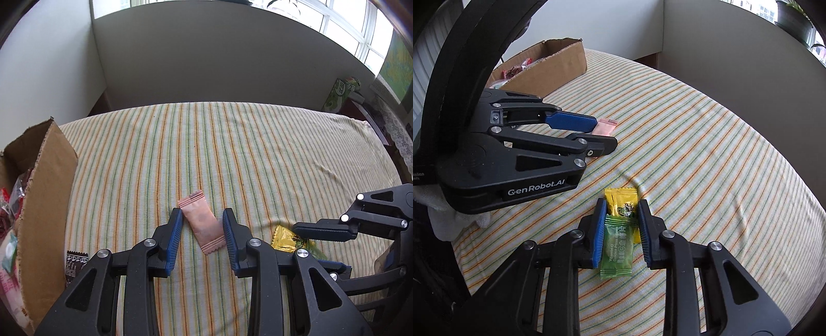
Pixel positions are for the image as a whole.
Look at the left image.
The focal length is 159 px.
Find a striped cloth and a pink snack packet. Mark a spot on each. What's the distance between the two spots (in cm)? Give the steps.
Striped cloth: at (232, 150), depth ≈ 16.1 cm
Pink snack packet: at (202, 221), depth ≈ 12.0 cm
Offset in the image plane ≈ 6.8 cm
Depth offset = 16.1 - 12.0 = 4.1 cm
Distance = √(offset in the image plane² + depth offset²) = √(6.8² + 4.1²) = 7.9 cm
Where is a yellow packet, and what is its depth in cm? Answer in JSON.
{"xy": [285, 238], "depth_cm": 11.5}
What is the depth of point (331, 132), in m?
0.20
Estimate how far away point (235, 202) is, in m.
0.13
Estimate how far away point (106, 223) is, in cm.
11.5
